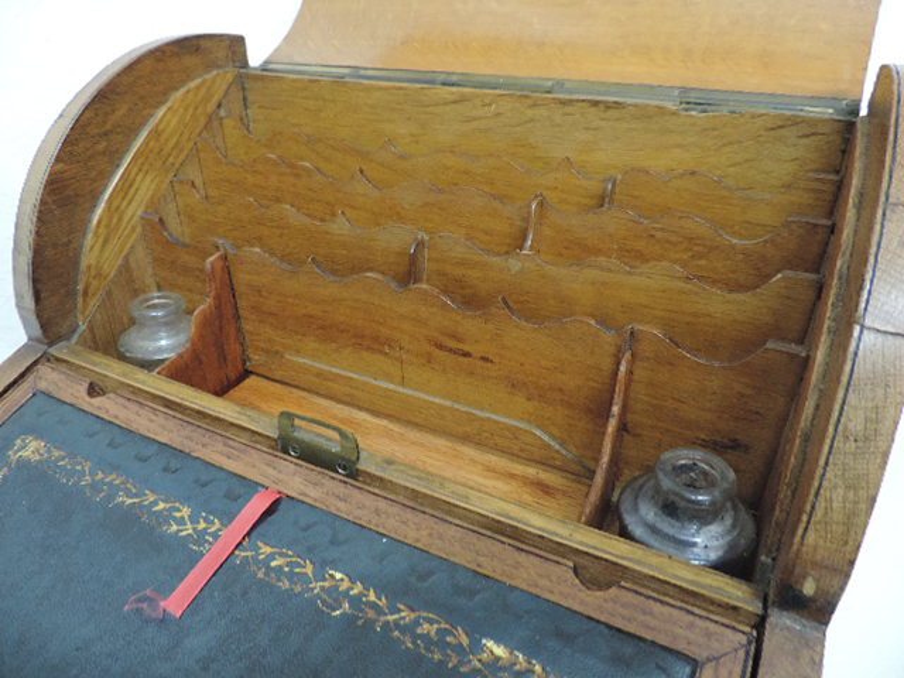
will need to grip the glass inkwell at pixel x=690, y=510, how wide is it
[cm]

4.7 centimeters or so.

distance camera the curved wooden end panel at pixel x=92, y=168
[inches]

The curved wooden end panel at pixel x=92, y=168 sits about 15.6 inches away.

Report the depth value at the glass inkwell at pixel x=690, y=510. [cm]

Around 29.4 centimeters.

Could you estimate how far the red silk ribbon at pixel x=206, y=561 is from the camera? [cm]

Approximately 29.5 centimeters.

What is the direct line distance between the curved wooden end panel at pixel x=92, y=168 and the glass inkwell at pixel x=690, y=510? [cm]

About 29.8 centimeters apart.

